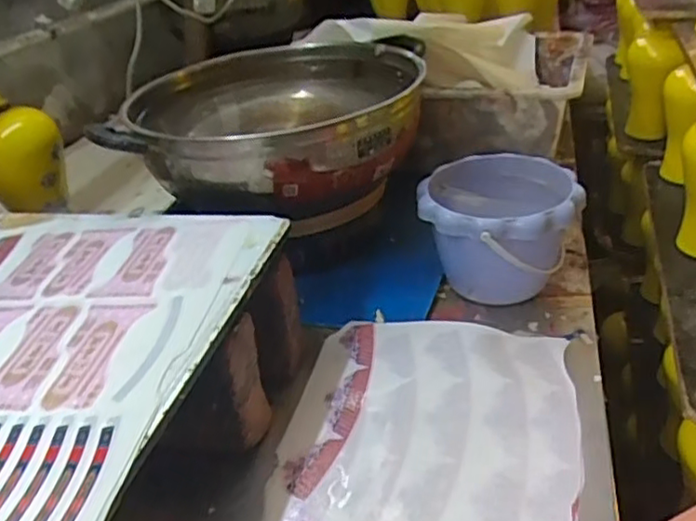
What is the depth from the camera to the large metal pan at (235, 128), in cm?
73.6
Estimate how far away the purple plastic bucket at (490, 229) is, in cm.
66.1
